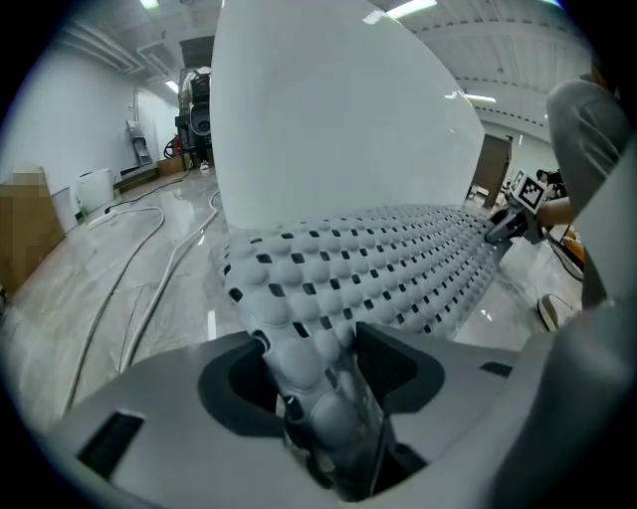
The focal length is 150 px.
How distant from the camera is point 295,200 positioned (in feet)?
0.95
